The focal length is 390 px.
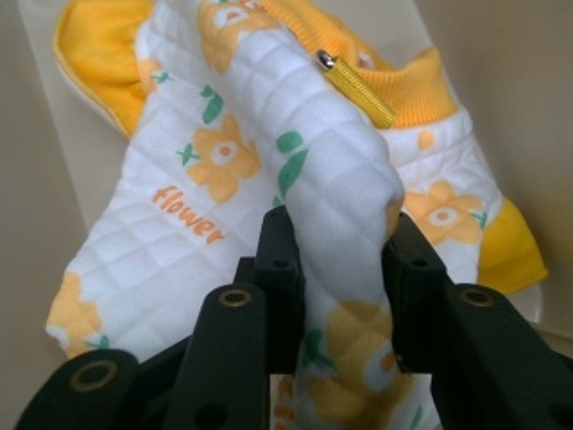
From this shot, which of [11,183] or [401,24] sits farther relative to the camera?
[401,24]

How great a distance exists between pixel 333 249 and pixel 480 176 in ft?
0.322

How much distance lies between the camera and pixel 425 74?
136mm

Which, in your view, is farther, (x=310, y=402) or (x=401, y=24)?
(x=401, y=24)

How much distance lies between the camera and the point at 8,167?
0.448ft

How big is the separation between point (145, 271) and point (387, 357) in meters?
0.065

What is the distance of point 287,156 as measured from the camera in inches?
3.19

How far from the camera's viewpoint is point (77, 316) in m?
0.113

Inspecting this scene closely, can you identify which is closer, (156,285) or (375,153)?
(375,153)

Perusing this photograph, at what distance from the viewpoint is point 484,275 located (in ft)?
0.485

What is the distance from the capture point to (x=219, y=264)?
0.111m

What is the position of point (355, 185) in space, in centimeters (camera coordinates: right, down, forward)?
(1.3, -0.6, 7.6)

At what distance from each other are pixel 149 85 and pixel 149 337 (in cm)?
9.3

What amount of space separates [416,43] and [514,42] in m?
0.054

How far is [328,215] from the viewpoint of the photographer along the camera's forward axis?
77 mm

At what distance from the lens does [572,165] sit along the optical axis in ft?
0.410

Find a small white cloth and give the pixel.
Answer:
(273, 169)

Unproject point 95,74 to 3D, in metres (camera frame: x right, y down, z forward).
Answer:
(-0.074, -0.055, 0.152)
